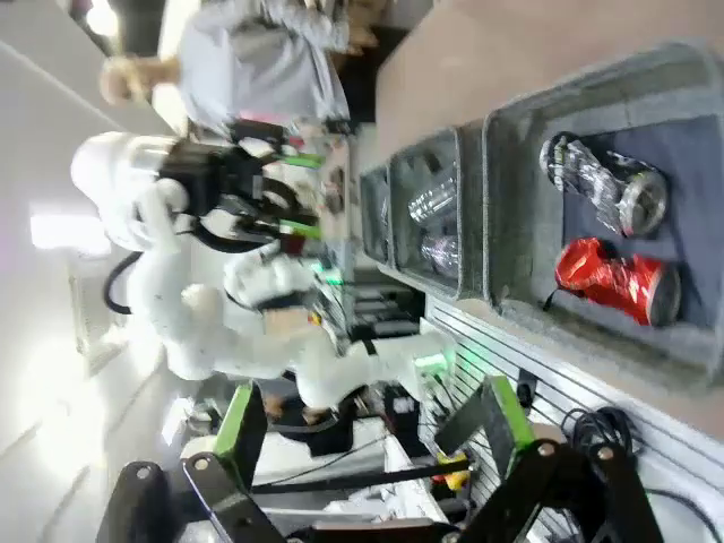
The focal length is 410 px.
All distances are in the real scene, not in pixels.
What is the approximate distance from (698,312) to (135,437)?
370.3 cm

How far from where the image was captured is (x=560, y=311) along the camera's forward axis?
40.6cm

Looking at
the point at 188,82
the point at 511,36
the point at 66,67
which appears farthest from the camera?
the point at 66,67

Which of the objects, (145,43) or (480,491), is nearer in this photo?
(480,491)

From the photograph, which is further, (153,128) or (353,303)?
(153,128)

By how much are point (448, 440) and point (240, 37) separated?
114.0 cm

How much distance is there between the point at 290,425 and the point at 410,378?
1967 millimetres

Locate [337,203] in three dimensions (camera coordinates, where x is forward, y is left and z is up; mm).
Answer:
(2540, 156, 482)

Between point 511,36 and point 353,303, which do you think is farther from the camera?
point 353,303

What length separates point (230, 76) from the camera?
103.7cm

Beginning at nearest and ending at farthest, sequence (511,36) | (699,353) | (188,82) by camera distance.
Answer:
(699,353)
(511,36)
(188,82)

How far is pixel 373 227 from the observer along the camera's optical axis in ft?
3.49

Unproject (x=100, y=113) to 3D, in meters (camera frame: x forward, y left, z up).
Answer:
(2.667, 2.145, 1.357)

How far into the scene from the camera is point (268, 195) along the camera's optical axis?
0.46m

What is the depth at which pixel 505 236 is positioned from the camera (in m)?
0.44

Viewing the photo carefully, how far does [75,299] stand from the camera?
2.27 meters

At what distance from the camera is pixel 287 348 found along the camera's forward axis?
3.177 feet

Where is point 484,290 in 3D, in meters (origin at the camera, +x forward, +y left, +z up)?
(0.433, -0.133, -0.011)

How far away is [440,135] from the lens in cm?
52.1

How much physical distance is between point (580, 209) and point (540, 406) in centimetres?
43.8

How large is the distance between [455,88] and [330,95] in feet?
1.87

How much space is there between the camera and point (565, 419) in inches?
23.14

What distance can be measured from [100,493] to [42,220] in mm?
1837
